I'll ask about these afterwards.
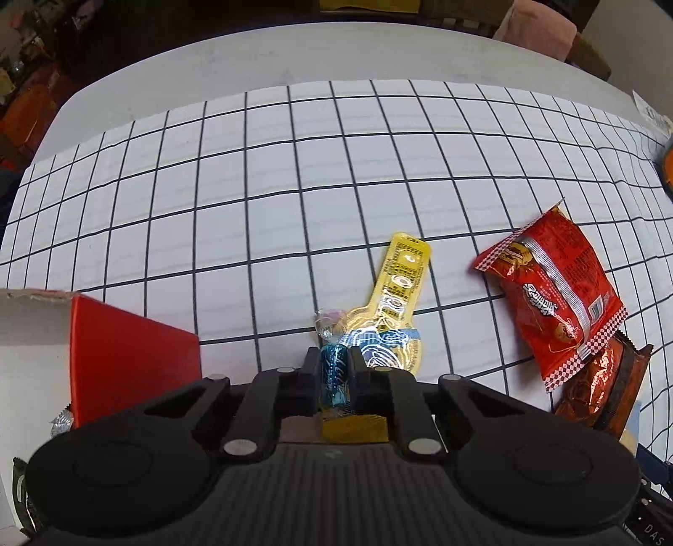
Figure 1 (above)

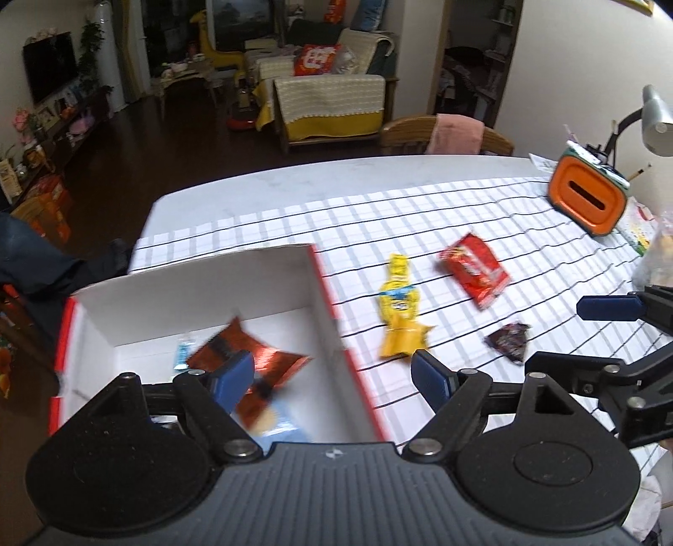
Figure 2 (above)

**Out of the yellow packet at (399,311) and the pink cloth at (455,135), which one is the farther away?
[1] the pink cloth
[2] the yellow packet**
1

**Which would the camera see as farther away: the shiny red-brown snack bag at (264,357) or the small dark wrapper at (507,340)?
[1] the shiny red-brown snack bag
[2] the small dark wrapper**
2

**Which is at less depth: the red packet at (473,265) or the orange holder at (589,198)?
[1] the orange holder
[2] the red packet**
2

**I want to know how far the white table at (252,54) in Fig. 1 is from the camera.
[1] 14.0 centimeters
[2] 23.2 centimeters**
2

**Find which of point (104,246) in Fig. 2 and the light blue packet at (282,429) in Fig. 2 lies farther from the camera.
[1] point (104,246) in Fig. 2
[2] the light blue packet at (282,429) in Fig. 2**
1

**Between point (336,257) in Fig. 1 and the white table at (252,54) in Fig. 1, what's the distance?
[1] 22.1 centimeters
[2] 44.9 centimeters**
1

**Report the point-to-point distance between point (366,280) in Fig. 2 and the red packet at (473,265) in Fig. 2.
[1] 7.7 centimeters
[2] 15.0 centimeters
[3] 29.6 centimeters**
2

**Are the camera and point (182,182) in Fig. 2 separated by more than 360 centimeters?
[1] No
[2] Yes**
1

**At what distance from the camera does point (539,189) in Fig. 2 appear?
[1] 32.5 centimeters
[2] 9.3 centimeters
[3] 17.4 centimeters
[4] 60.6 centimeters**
4

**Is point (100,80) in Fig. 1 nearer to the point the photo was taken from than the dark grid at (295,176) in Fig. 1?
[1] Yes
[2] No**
2

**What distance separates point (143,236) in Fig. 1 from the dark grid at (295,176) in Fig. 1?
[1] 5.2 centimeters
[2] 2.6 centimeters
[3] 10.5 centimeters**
3

